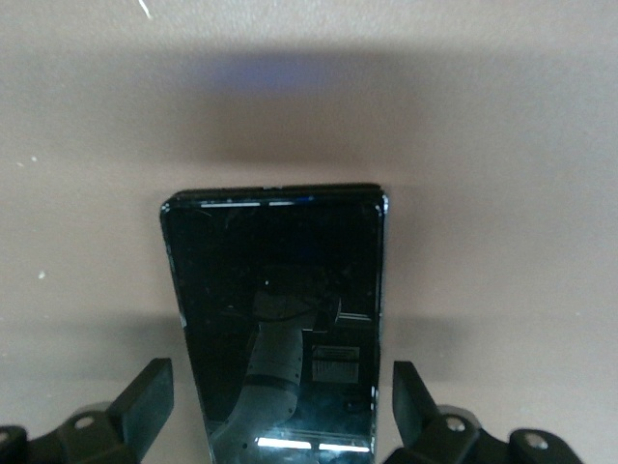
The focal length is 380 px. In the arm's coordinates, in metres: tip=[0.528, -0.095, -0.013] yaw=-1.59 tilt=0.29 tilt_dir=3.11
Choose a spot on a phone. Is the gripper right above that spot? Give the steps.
Phone: pixel (275, 266)
Spot straight below the gripper: (286, 369)
Gap right in the picture ≈ 0.000 m
Gap up in the picture ≈ 0.062 m
Picture right, in the arm's axes = (cos(yaw), sin(yaw)) = (cos(-1.59), sin(-1.59)) = (-0.019, -1.000)
Picture up, in the arm's axes = (-sin(yaw), cos(yaw)) = (1.000, -0.019)
Move = gap right × picture right + gap up × picture up = 0.000 × (-0.019, -1.000) + 0.062 × (1.000, -0.019) = (0.062, -0.001) m
New position = tip + move = (0.528, -0.095) + (0.062, -0.001) = (0.590, -0.096) m
Distance to move = √(0.062² + (-0.001)²) = 0.062 m
Lined up (within 0.02 m)? 0.062 ≥ 0.02, so no
